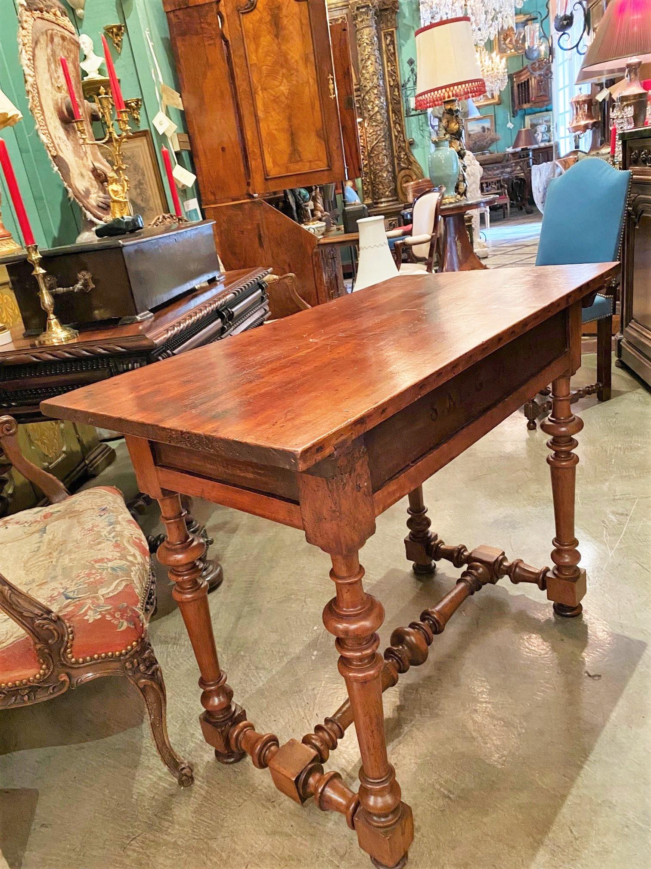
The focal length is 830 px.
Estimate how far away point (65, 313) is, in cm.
205.6
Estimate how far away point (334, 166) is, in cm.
364.3
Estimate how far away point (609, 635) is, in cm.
194.1
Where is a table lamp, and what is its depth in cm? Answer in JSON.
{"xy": [449, 76], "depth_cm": 389.7}
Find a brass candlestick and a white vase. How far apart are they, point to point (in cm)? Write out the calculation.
Brass candlestick: pixel (111, 149), depth ≈ 233.3 cm
White vase: pixel (373, 254), depth ≈ 287.9 cm
Gap across the image ≈ 78.5 cm
Depth gap = 287.9 - 233.3 = 54.6 cm
Total distance = √(gap across the image² + depth gap²) = √(78.5² + 54.6²) = 95.6 cm
